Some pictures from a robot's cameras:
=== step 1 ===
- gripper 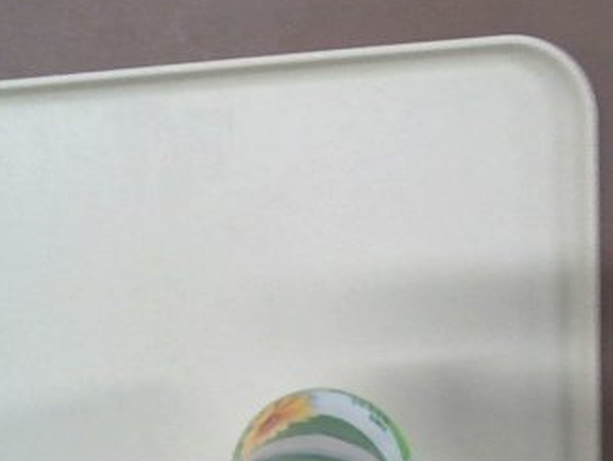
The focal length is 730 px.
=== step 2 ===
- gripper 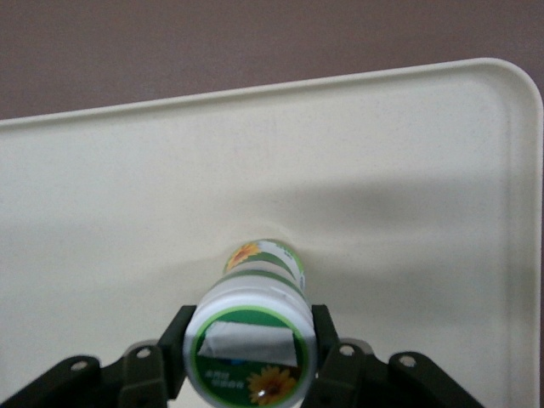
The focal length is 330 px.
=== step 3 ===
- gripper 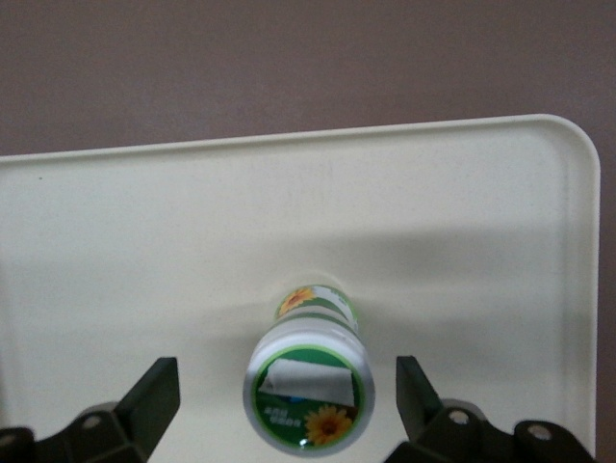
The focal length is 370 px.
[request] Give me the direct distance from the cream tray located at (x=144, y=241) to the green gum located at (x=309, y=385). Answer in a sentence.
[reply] The straight-line distance between the cream tray located at (x=144, y=241) and the green gum located at (x=309, y=385) is 145 millimetres.
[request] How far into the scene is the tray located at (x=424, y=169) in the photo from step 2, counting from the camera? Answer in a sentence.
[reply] Seen from the camera, the tray located at (x=424, y=169) in the photo from step 2 lies at a depth of 195 millimetres.
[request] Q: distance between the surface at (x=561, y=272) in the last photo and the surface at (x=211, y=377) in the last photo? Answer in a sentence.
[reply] The Euclidean distance from the surface at (x=561, y=272) in the last photo to the surface at (x=211, y=377) in the last photo measures 227 millimetres.
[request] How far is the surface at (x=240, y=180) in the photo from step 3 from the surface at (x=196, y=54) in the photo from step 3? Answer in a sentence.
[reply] The surface at (x=240, y=180) in the photo from step 3 and the surface at (x=196, y=54) in the photo from step 3 are 78 millimetres apart.
